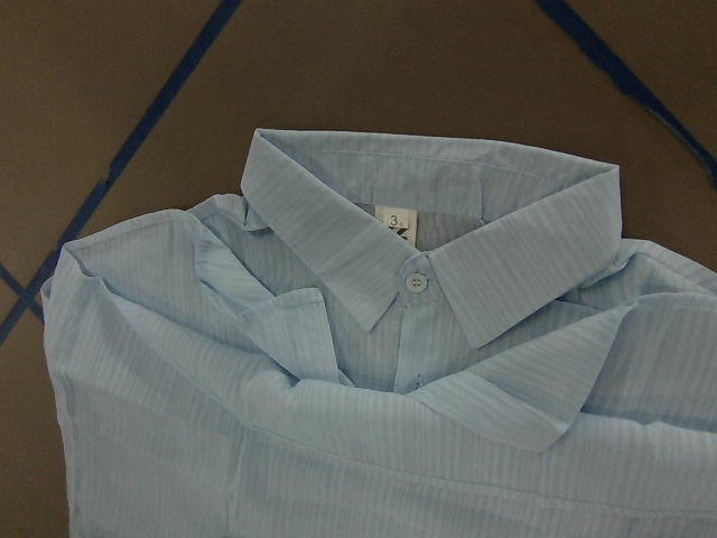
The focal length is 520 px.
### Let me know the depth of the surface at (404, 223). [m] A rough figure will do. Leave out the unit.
0.29

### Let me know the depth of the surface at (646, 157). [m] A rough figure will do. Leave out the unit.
0.26

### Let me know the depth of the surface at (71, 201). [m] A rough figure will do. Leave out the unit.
0.36

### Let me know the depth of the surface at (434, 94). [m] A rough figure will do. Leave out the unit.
0.28

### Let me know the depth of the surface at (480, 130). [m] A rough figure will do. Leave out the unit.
0.28

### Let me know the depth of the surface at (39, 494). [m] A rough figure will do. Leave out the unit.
0.44

